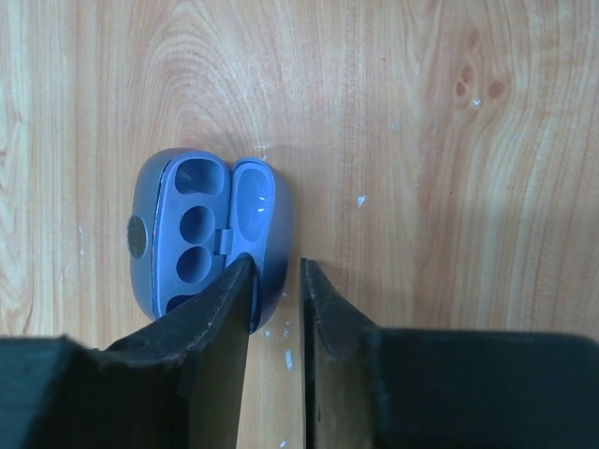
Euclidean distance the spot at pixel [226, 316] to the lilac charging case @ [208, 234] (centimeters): 4.3
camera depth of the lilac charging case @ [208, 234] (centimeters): 13.8
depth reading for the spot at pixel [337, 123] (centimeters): 14.8
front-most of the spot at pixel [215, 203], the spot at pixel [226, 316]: spot at pixel [226, 316]
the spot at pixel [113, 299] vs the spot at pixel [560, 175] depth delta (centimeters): 3.4
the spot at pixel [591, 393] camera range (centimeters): 3.1
